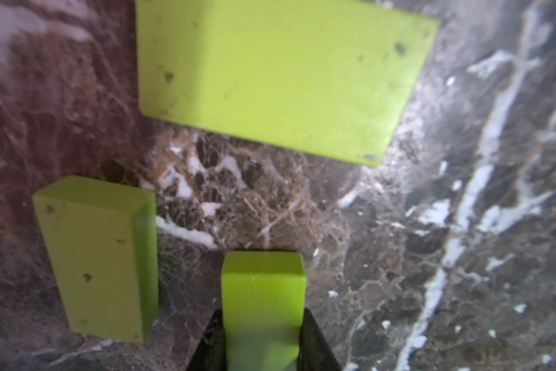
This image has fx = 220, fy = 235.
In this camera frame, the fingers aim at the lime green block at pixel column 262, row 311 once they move up.
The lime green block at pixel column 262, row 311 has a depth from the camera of 7.8 cm.
